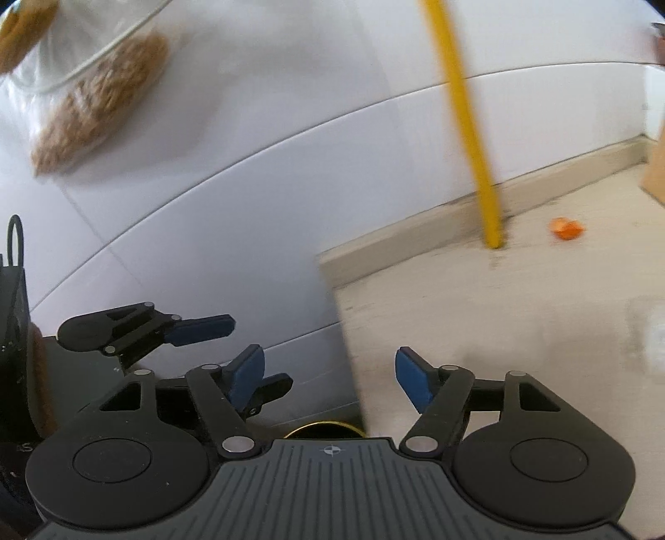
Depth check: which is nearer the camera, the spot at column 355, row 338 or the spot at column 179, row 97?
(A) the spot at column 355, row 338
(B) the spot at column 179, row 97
B

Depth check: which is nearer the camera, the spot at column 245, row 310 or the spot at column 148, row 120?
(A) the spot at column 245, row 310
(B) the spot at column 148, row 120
B

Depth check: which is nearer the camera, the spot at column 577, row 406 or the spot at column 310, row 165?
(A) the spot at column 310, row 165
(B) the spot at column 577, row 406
B

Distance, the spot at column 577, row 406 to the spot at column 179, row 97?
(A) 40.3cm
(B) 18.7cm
A

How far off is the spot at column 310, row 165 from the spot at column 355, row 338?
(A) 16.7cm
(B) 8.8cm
A

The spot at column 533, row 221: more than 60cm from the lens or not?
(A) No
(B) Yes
A

